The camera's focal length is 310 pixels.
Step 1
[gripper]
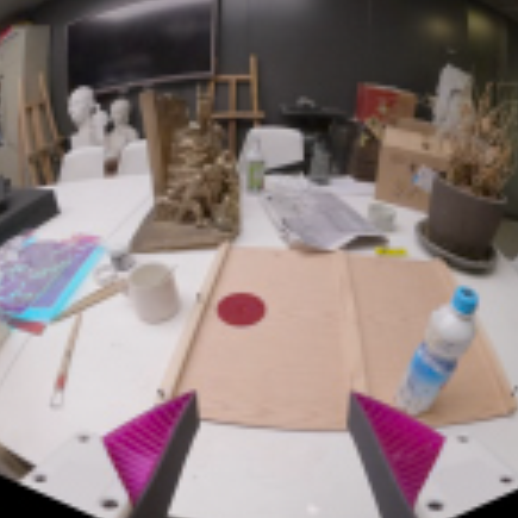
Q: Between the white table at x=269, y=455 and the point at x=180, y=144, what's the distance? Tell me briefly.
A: Looks like 79.1 cm.
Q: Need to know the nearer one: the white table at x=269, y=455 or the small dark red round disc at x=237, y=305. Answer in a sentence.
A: I'd say the white table.
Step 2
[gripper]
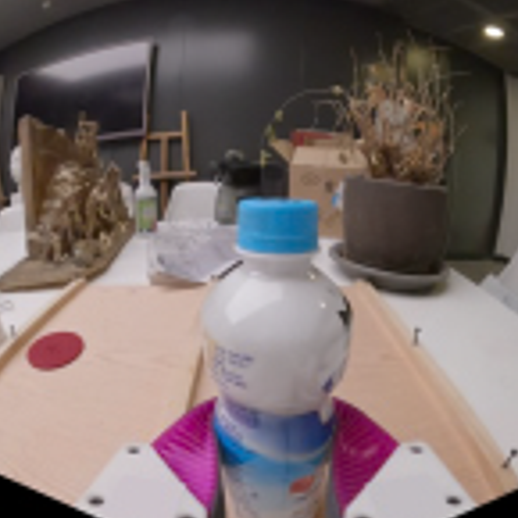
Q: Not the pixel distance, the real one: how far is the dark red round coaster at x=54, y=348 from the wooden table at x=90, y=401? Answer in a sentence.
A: They're about 13.0 cm apart.
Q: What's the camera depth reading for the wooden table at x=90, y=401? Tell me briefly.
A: Roughly 26.1 cm from the viewpoint.
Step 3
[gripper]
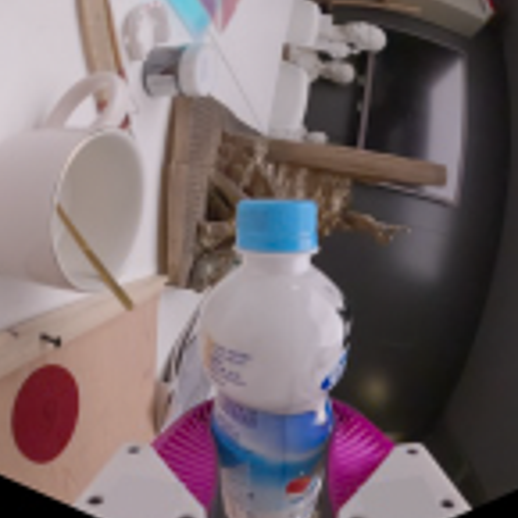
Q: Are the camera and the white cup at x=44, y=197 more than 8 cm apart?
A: Yes.
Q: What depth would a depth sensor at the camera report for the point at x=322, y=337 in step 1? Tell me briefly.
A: Roughly 50.9 cm.
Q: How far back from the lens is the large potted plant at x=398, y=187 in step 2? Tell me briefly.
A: About 49.9 cm from the camera.
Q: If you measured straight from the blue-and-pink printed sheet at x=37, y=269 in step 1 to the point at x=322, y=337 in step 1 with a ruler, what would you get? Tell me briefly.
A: Estimated: 68.0 cm.
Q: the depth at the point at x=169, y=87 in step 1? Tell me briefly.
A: Somewhere near 233.8 cm.
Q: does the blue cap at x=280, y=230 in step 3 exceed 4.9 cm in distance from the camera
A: Yes.
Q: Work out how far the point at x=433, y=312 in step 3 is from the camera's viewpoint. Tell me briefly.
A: About 237.7 cm.
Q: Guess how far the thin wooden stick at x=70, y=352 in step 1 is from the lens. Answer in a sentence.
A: It's 46.1 cm away.
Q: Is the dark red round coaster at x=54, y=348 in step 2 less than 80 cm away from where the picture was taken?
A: Yes.
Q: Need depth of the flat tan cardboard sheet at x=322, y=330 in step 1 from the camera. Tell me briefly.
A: 52.2 cm or so.
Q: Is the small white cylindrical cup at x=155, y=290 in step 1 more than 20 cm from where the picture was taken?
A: Yes.
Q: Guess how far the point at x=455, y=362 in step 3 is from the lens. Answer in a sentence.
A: That's 241.2 cm.
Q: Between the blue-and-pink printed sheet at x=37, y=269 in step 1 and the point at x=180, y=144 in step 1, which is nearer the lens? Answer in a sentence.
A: The blue-and-pink printed sheet at x=37, y=269 in step 1 is closer to the camera.
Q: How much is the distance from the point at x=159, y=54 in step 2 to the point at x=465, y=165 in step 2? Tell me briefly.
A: Best guess: 332.7 cm.
